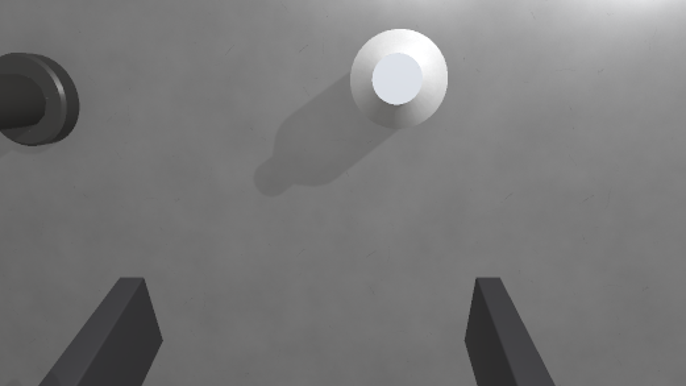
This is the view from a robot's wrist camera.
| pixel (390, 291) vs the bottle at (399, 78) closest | the bottle at (399, 78) |
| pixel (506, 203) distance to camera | 40.2 centimeters |
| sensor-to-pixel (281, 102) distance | 40.9 centimeters |
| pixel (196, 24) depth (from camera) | 40.3 centimeters |
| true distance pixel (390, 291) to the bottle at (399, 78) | 24.9 centimeters |
